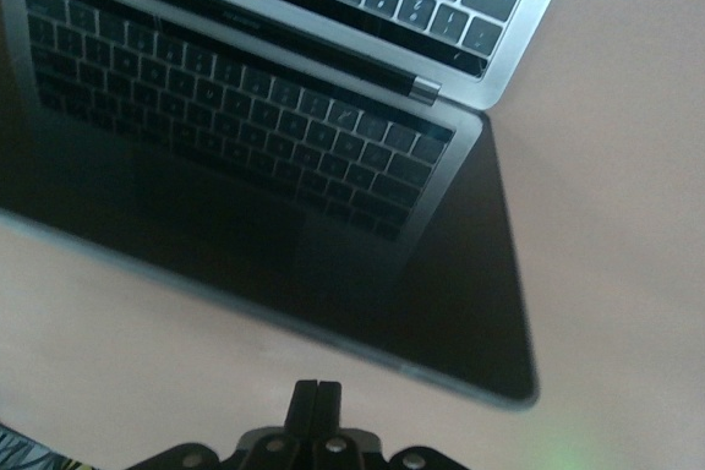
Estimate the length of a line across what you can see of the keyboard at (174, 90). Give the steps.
True size ≈ 18.5 cm
Edge pixels: (29, 35), (423, 186)
Size in the image = √((423 - 29)² + (186 - 35)²) = 422 px
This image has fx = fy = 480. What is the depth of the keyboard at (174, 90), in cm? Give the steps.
Depth = focal length × true size / size in the image = 480 × 18.5 / 422 = 21.0 cm
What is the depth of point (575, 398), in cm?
38.7
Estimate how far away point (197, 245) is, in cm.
13.4
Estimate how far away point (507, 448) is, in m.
0.431
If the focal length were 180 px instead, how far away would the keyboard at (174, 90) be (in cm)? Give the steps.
Depth = focal length × true size / size in the image = 180 × 18.5 / 422 = 7.9 cm
